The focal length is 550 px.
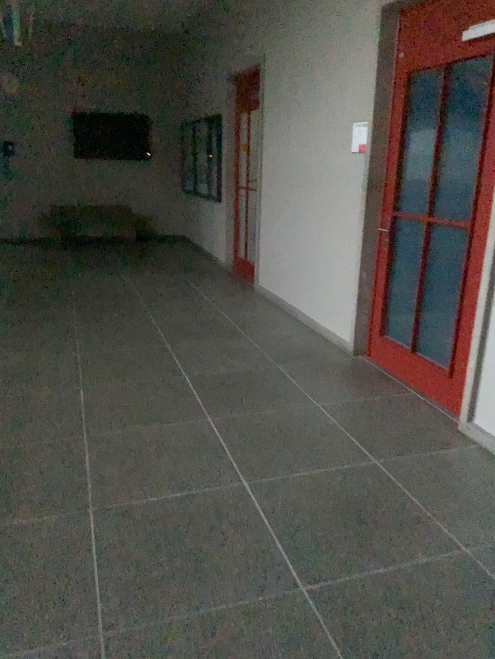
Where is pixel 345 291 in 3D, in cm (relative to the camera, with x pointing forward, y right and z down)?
(426, 77, -24)

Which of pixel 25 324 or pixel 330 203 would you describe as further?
pixel 25 324

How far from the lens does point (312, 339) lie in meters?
4.59

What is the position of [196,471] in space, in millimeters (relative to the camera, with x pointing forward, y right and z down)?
(2617, -242, 713)

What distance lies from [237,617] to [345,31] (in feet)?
12.8

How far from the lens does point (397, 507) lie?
2375 mm

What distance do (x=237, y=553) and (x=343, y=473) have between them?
752mm

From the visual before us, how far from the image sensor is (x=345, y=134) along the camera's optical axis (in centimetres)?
409

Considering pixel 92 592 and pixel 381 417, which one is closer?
pixel 92 592

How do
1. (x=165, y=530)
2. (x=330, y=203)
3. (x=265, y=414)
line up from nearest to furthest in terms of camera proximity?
1. (x=165, y=530)
2. (x=265, y=414)
3. (x=330, y=203)

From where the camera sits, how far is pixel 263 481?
8.35 ft

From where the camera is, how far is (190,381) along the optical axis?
3648 mm

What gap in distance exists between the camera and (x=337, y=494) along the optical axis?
96.9 inches

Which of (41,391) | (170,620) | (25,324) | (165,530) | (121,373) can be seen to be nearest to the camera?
(170,620)

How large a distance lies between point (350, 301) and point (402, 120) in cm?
132

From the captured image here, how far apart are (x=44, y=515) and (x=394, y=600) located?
1.42 m

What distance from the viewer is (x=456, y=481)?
2.56 m

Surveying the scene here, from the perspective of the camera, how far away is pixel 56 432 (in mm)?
2945

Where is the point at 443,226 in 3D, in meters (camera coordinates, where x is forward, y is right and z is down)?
(3.21, 1.16, -0.56)

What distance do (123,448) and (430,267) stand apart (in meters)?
2.10

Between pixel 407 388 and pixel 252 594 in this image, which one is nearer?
pixel 252 594

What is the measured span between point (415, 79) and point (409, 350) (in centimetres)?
171

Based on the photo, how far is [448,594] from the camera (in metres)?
1.89
